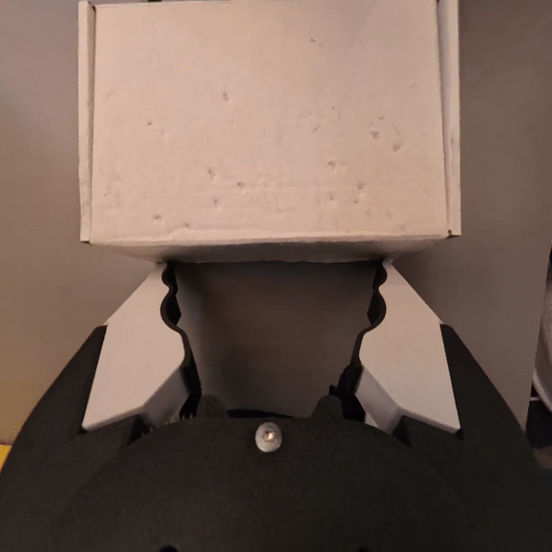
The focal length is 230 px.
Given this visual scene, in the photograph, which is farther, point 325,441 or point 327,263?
point 327,263

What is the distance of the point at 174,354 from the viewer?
73mm

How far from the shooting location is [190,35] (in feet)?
0.31

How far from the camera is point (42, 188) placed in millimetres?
151

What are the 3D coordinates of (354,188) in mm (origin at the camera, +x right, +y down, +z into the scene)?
(31, -35, 93)

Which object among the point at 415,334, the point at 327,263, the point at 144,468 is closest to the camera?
the point at 144,468

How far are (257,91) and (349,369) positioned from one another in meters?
0.11

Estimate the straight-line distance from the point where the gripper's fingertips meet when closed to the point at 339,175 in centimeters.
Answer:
7.0

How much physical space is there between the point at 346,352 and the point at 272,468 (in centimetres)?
10.9

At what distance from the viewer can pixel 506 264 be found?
0.14 meters

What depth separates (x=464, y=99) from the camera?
148 millimetres

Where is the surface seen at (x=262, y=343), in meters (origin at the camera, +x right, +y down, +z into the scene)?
(-0.009, 0.042, 0.146)

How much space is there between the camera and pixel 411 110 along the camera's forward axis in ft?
0.30

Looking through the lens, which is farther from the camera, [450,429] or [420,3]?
[420,3]

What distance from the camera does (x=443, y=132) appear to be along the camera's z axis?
0.09 meters

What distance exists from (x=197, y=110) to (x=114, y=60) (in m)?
0.04

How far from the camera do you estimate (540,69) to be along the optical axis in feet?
0.48

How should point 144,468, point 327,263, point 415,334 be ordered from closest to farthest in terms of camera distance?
point 144,468, point 415,334, point 327,263

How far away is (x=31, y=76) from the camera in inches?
6.05

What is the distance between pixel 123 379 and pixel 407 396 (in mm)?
78

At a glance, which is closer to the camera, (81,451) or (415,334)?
(81,451)

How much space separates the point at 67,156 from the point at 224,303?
0.14 m

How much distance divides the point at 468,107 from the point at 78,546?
0.24m

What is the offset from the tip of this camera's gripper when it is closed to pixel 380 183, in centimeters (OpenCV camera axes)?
(4.2, -2.2, -6.0)

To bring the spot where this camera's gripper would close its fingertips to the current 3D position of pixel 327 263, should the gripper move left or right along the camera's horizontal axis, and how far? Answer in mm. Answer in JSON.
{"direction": "right", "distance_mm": 33}

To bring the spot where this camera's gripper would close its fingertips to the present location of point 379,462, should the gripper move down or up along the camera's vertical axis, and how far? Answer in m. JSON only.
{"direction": "down", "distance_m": 0.052}

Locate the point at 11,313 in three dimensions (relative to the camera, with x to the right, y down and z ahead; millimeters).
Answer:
(-170, 24, 148)
